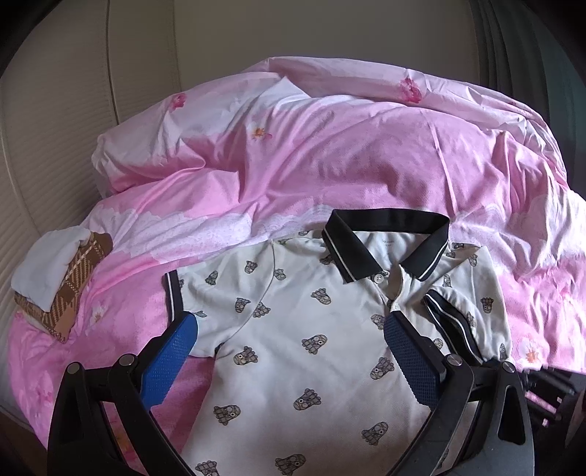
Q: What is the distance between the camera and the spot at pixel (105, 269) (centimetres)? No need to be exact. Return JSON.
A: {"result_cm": 28}
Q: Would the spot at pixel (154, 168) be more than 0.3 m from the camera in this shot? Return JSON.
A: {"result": true}
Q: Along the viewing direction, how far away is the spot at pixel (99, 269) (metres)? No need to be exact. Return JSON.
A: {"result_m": 0.29}
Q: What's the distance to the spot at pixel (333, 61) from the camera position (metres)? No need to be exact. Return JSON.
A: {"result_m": 0.37}
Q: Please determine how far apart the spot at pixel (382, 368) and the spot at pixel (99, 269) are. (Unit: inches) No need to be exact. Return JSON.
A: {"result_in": 17}
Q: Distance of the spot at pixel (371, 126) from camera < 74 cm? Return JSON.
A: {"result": true}
